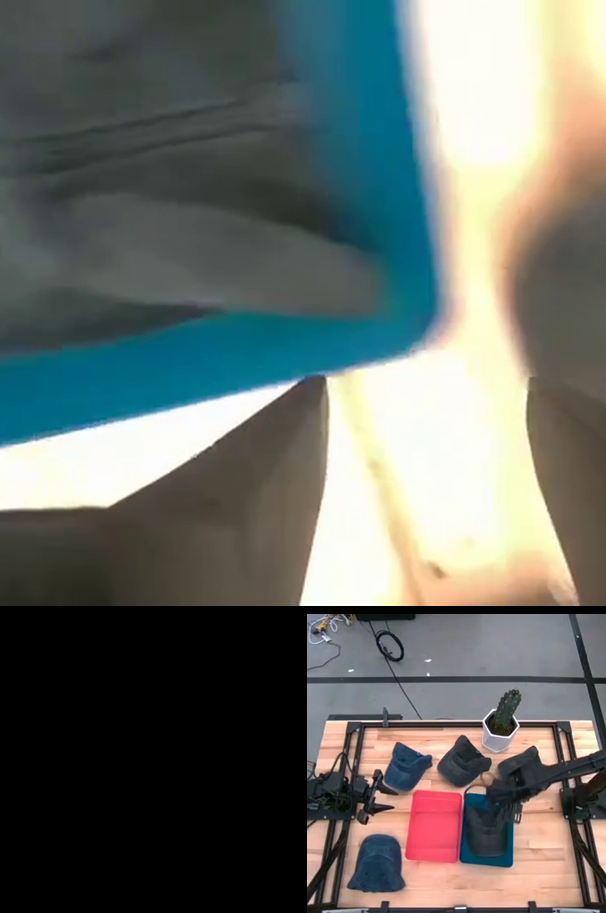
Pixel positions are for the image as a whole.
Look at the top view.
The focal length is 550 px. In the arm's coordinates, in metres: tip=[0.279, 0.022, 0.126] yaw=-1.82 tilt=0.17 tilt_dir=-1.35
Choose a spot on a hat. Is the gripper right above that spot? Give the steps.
Hat: at (101, 202)
Going straight down, the gripper lands at: (362, 269)
Offset right in the picture ≈ -0.103 m
Offset up in the picture ≈ 0.027 m
Picture right, in the arm's axes = (cos(yaw), sin(yaw)) = (cos(-1.82), sin(-1.82)) = (-0.247, -0.969)
Picture up, in the arm's axes = (-sin(yaw), cos(yaw)) = (0.969, -0.247)
Move = offset right · picture right + offset up · picture up = -0.103 · (-0.247, -0.969) + 0.027 · (0.969, -0.247) = (0.052, 0.093) m
New position = tip + move = (0.279, 0.022) + (0.052, 0.093) = (0.331, 0.115) m
Distance to move = √(0.052² + 0.093²) = 0.107 m
Lined up (within 0.02 m)? 0.107 ≥ 0.02, so no
